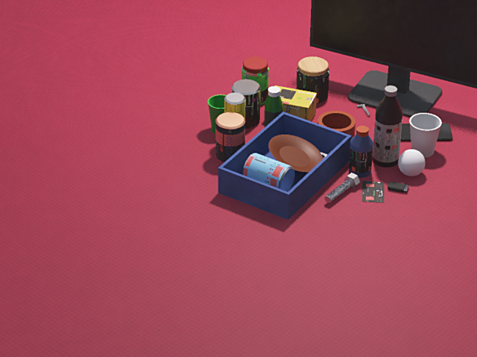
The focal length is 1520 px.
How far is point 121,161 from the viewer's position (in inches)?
150.81

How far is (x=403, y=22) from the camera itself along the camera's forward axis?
395.4 centimetres

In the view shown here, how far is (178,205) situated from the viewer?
3.68 meters

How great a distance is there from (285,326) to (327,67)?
3.080 feet

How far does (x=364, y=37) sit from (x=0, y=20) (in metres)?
1.09

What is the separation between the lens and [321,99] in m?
4.05

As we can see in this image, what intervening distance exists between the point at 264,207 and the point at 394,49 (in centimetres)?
64.4

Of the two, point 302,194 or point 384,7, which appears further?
point 384,7

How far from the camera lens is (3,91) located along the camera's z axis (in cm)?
409.3

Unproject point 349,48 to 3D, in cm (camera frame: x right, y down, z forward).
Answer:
(29.6, -34.8, 407.5)

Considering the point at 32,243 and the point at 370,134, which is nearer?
the point at 32,243

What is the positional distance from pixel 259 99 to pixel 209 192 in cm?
33.9

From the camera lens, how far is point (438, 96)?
13.372 ft

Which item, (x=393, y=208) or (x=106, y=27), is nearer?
(x=393, y=208)

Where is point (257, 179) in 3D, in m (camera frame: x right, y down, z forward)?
(0.046, 0.003, 3.697)

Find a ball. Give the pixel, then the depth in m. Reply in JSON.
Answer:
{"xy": [411, 163], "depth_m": 3.742}

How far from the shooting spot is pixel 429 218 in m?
3.64

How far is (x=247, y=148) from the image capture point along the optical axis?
376.1cm
